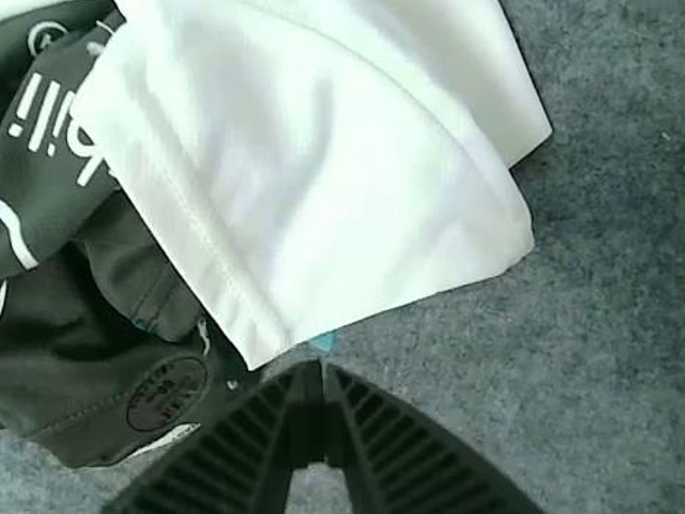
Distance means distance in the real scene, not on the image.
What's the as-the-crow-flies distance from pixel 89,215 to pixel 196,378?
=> approx 8.4 centimetres
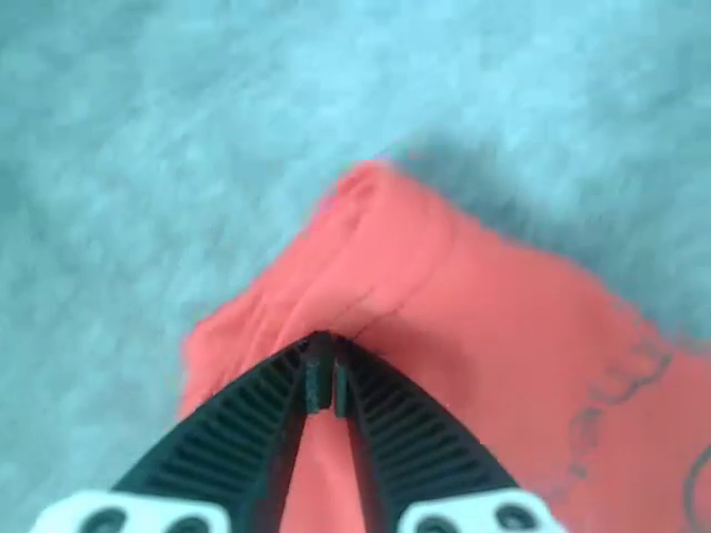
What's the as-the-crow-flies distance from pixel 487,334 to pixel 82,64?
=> approx 11.4 centimetres
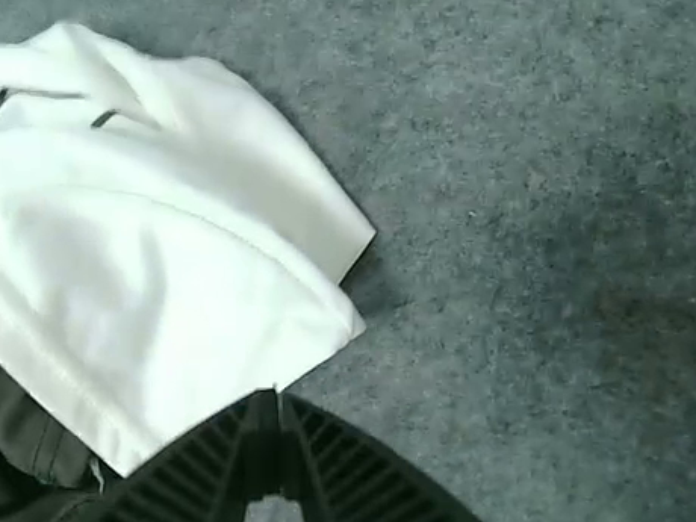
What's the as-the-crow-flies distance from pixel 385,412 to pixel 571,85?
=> approx 15.9 centimetres
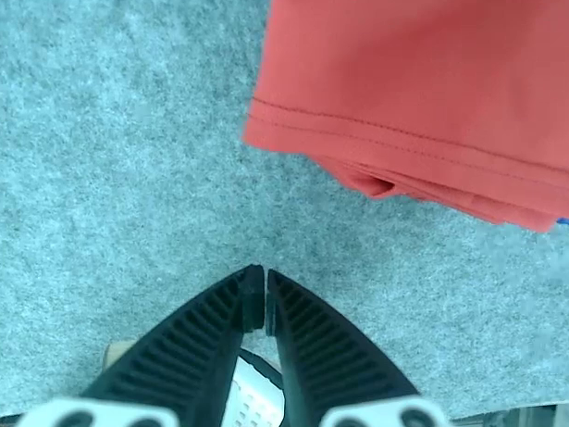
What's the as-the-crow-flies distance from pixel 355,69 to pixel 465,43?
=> approx 3.7 centimetres
